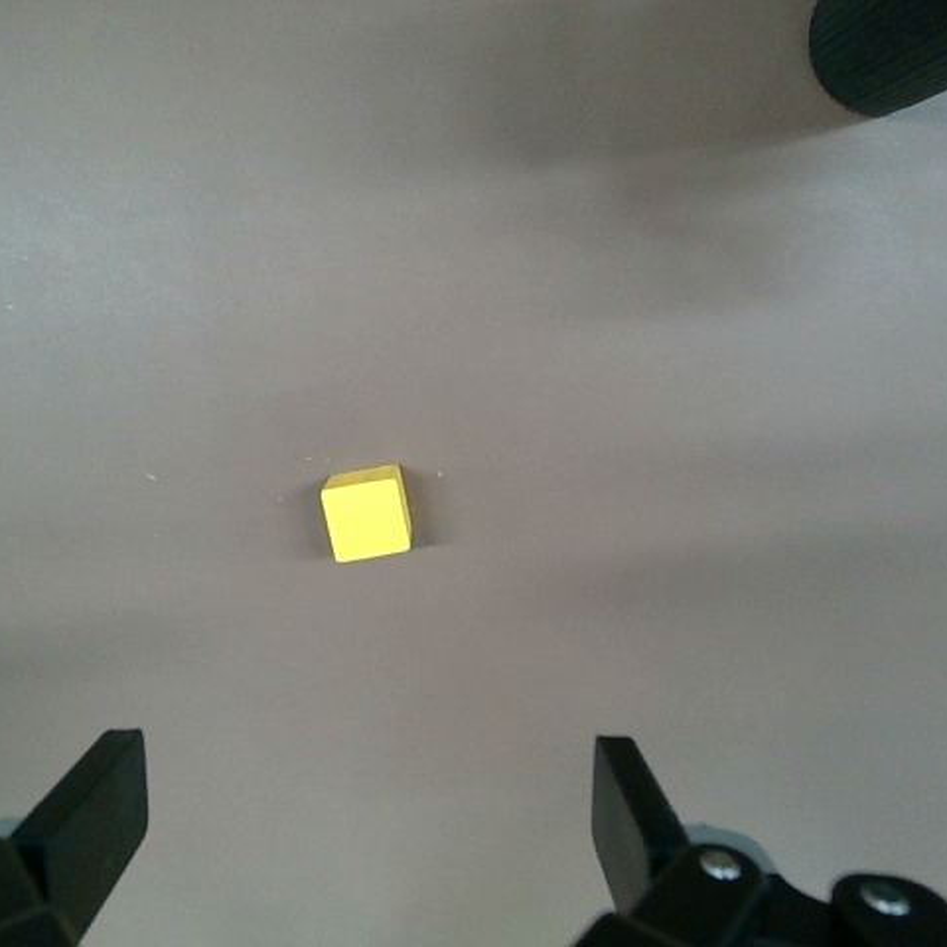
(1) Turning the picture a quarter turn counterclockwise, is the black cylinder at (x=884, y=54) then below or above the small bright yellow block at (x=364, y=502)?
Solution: above
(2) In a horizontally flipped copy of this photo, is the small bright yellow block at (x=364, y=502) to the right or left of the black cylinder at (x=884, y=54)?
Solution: right
